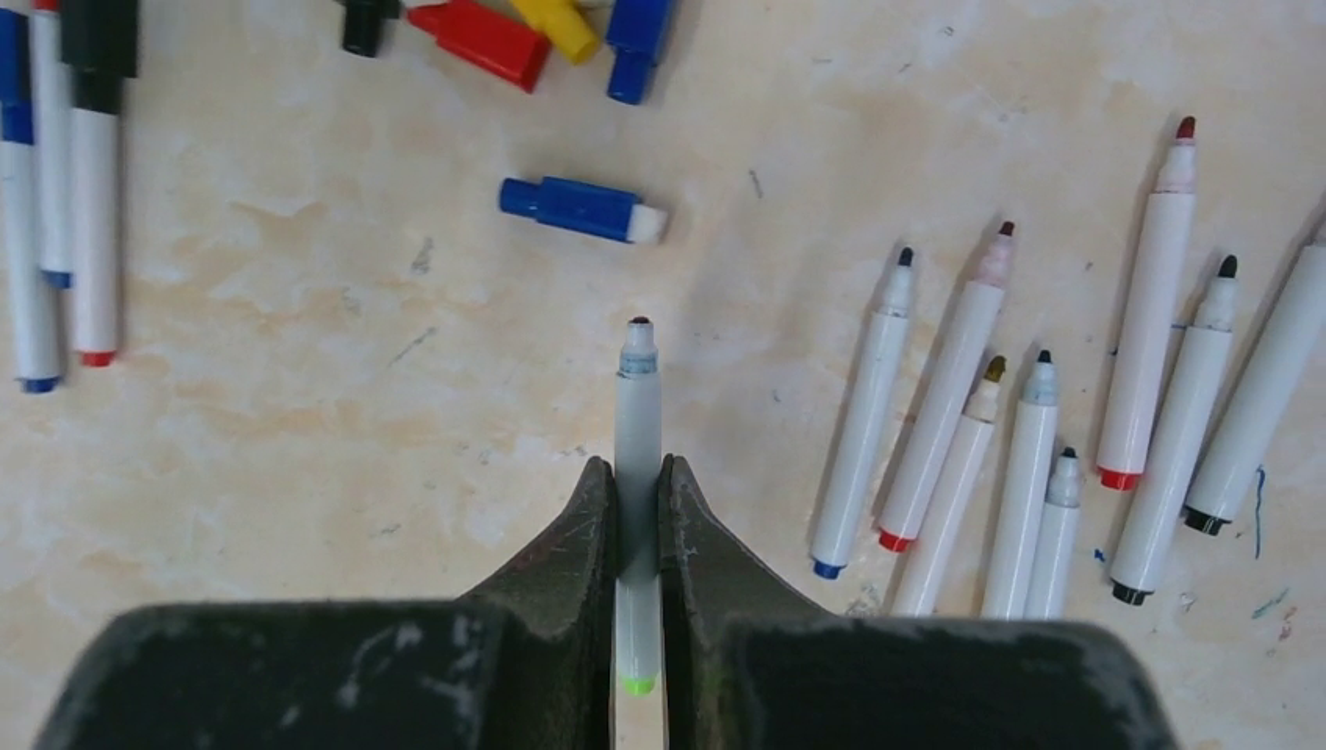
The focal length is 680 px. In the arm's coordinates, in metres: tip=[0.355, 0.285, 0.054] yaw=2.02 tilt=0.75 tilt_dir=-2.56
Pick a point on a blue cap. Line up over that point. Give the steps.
Blue cap: pixel (43, 383)
Going straight down, the gripper lands at: (663, 438)
Gap right in the image ≈ -0.185 m
Gap up in the image ≈ 0.013 m
Image right, in the arm's axes = (cos(yaw), sin(yaw)) = (cos(2.02), sin(2.02)) = (-0.434, 0.901)
Image up, in the arm's axes = (-sin(yaw), cos(yaw)) = (-0.901, -0.434)
Move = gap right * image right + gap up * image up = -0.185 * (-0.434, 0.901) + 0.013 * (-0.901, -0.434) = (0.069, -0.172) m
Goal = tip + move = (0.355, 0.285) + (0.069, -0.172) = (0.424, 0.113) m
Length of the move = sqrt(0.069^2 + (-0.172)^2) = 0.185 m
Already lined up (within 0.02 m)? 0.185 >= 0.02, so no
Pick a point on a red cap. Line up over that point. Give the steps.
Red cap: pixel (490, 39)
Going straight down, the gripper lands at: (663, 438)
Gap right in the image ≈ -0.040 m
Gap up in the image ≈ 0.099 m
Image right, in the arm's axes = (cos(yaw), sin(yaw)) = (cos(2.02), sin(2.02)) = (-0.434, 0.901)
Image up, in the arm's axes = (-sin(yaw), cos(yaw)) = (-0.901, -0.434)
Move = gap right * image right + gap up * image up = -0.040 * (-0.434, 0.901) + 0.099 * (-0.901, -0.434) = (-0.072, -0.079) m
Goal = tip + move = (0.355, 0.285) + (-0.072, -0.079) = (0.283, 0.206) m
Length of the move = sqrt((-0.072)^2 + (-0.079)^2) = 0.107 m
Already lined up (within 0.02 m)? 0.107 >= 0.02, so no
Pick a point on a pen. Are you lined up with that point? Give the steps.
Pen: pixel (885, 336)
Going straight down, the gripper lands at: (663, 438)
Gap right in the image ≈ 0.056 m
Gap up in the image ≈ 0.029 m
Image right, in the arm's axes = (cos(yaw), sin(yaw)) = (cos(2.02), sin(2.02)) = (-0.434, 0.901)
Image up, in the arm's axes = (-sin(yaw), cos(yaw)) = (-0.901, -0.434)
Move = gap right * image right + gap up * image up = 0.056 * (-0.434, 0.901) + 0.029 * (-0.901, -0.434) = (-0.050, 0.038) m
Goal = tip + move = (0.355, 0.285) + (-0.050, 0.038) = (0.305, 0.323) m
Length of the move = sqrt((-0.050)^2 + 0.038^2) = 0.063 m
Lined up (within 0.02 m)? 0.063 >= 0.02, so no
